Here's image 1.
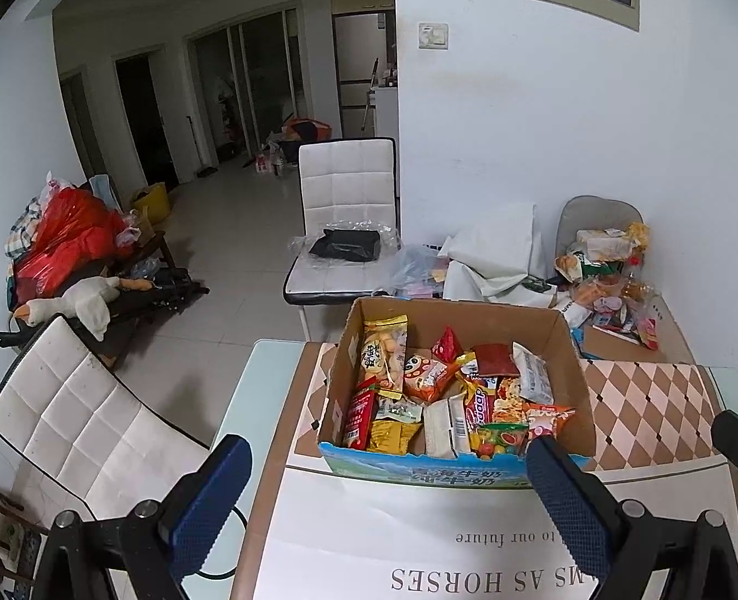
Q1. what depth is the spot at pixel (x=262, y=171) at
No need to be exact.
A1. 342 centimeters

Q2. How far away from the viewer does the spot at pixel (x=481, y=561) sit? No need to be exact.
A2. 30 centimeters

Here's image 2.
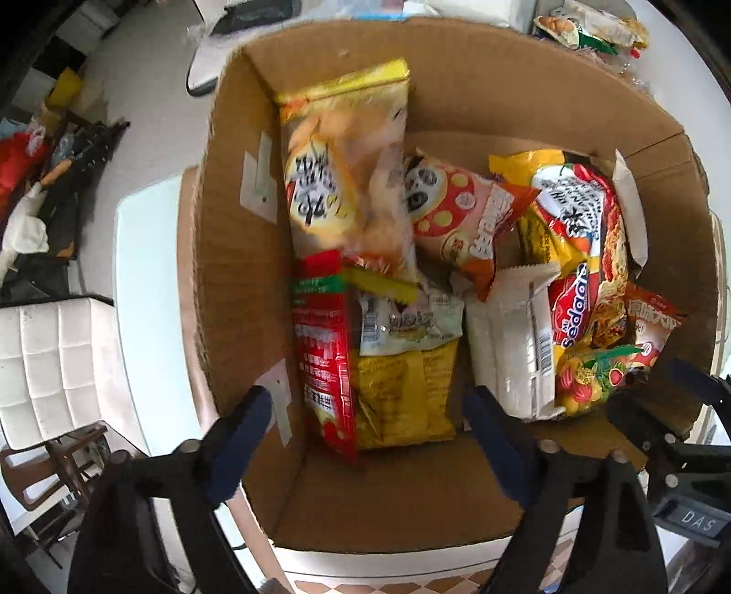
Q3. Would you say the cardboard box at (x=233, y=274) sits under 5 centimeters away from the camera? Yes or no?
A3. no

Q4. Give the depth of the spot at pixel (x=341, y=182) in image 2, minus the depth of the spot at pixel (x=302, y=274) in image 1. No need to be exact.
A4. -109 centimeters

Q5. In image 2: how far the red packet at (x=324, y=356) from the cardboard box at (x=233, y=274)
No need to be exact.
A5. 7 centimeters

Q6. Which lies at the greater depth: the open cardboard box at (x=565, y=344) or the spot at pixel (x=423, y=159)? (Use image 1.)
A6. the spot at pixel (x=423, y=159)

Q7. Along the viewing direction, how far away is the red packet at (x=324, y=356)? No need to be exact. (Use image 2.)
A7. 15 centimeters

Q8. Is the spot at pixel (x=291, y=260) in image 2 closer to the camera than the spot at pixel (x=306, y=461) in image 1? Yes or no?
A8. yes

